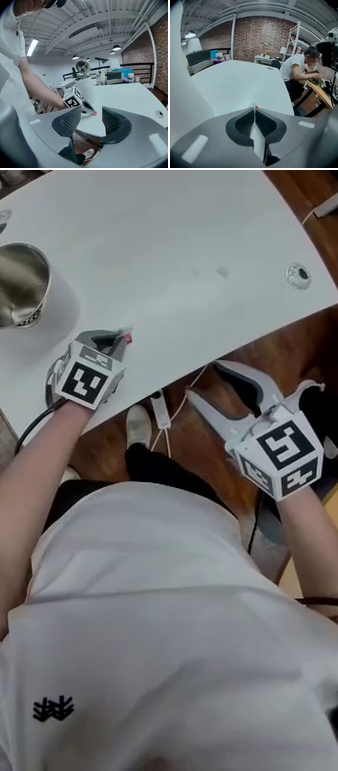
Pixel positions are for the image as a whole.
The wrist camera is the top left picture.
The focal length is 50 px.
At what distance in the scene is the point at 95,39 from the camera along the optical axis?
2642 millimetres

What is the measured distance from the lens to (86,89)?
0.351 meters

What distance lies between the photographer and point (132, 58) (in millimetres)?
2434

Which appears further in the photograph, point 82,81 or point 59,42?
point 59,42

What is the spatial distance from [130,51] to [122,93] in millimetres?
4559

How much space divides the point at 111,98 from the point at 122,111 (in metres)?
0.362

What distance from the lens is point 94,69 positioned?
195.0 cm

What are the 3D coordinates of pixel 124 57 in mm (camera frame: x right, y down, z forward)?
(4250, -2896, 3832)

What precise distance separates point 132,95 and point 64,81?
1.938m

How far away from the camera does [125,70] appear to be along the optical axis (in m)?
0.671

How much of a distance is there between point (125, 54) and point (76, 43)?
15.250 feet

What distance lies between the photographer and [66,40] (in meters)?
2.376

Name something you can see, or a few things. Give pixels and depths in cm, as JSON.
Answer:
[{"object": "tag", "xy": [94, 113], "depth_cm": 29.2}, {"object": "teapot", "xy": [86, 87], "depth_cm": 34.9}]

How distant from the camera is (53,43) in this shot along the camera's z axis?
2028 millimetres

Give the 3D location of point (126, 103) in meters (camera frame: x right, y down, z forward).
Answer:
(0.311, 0.147, 0.273)

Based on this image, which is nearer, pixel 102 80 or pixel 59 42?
pixel 102 80

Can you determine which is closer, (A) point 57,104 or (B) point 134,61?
(A) point 57,104

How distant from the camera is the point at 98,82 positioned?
740 millimetres
